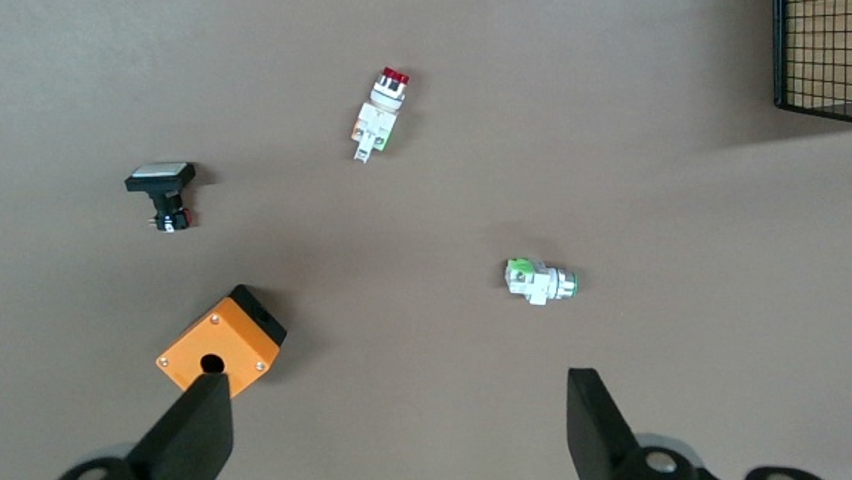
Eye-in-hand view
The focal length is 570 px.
Along the camera's viewing axis, the orange box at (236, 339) is 0.496 metres out.
Centering the tool tip on the orange box calls for a sideways translation of 0.167 metres left.
